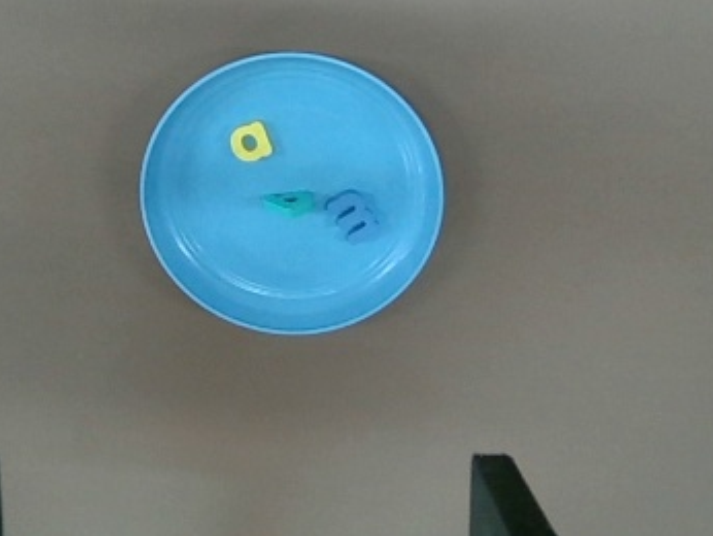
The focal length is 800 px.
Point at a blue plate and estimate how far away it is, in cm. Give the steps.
Location: (221, 254)
Endpoints: (141, 194), (444, 194)
Apparent span = 444 − 141 = 303 px
Physical span ≈ 19.8 cm
Depth = focal length × physical span ÷ apparent span = 800 × 19.8 ÷ 303 = 52.3 cm
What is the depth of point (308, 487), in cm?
62.8
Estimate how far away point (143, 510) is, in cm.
64.2
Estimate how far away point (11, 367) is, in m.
0.60
